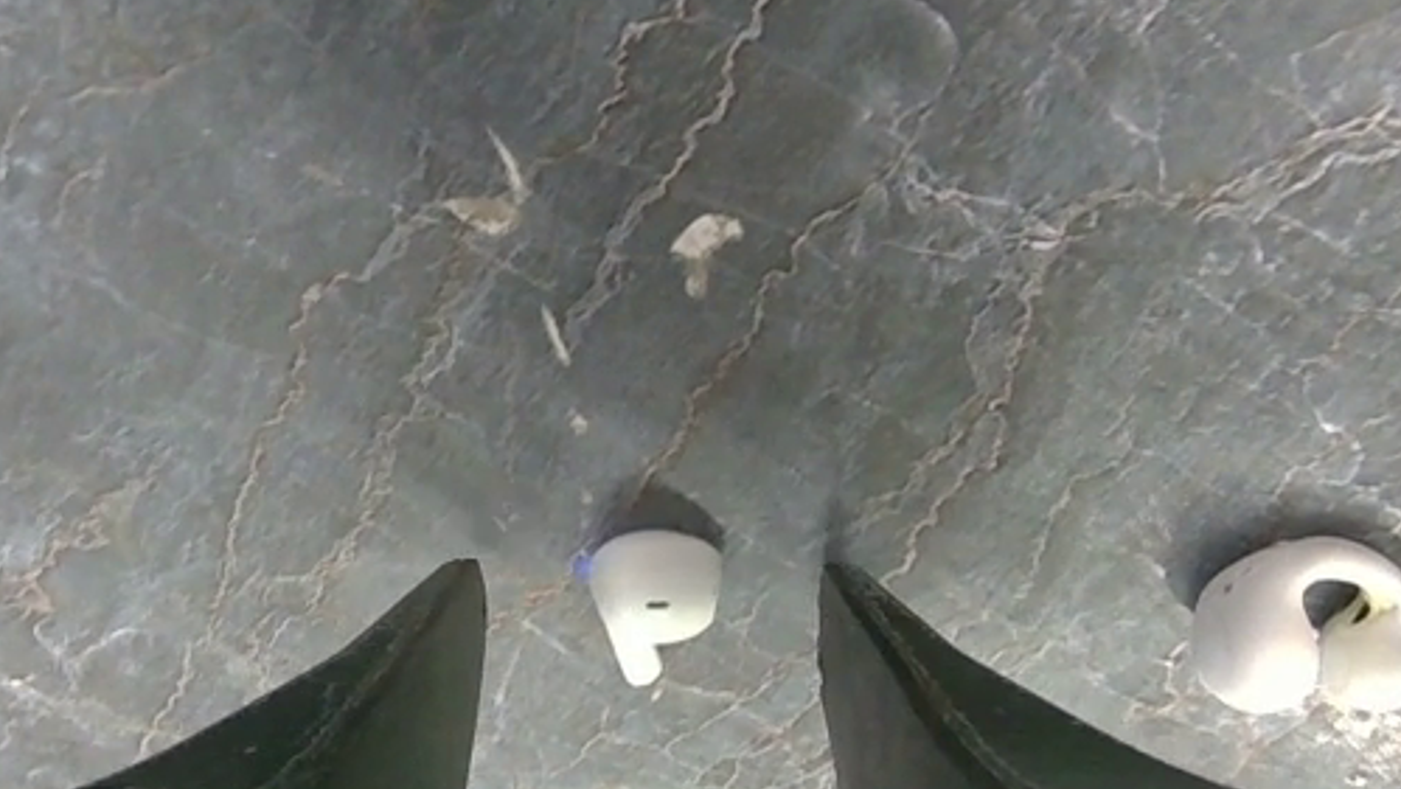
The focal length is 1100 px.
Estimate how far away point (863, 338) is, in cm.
12.8
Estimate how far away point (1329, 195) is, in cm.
10.9
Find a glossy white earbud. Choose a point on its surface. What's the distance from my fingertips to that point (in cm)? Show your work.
Where the fingertips would meet: pixel (651, 582), depth ≈ 14.9 cm
Glossy white earbud: pixel (1262, 658), depth ≈ 13.2 cm
Ahead = object depth - fingertip depth = 13.2 - 14.9 = -1.7 cm
Right of the fingertips ≈ 7.4 cm
Down from the fingertips ≈ 0.7 cm
Total distance = √(ahead² + right² + down²) = √((-1.7)² + 7.4² + 0.7²) = 7.6 cm
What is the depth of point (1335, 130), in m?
0.105
